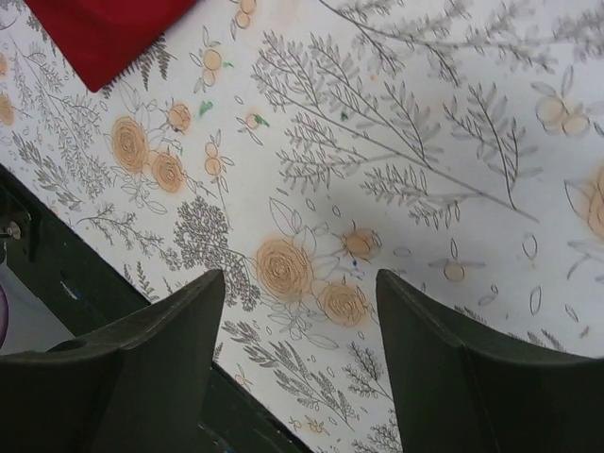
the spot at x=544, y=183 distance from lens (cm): 15
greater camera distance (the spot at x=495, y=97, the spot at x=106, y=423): spot at x=495, y=97
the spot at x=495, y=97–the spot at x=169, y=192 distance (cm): 20
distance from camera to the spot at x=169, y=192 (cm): 26
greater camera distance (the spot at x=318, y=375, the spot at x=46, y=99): spot at x=46, y=99
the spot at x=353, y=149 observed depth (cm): 18
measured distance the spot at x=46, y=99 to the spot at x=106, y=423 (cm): 33
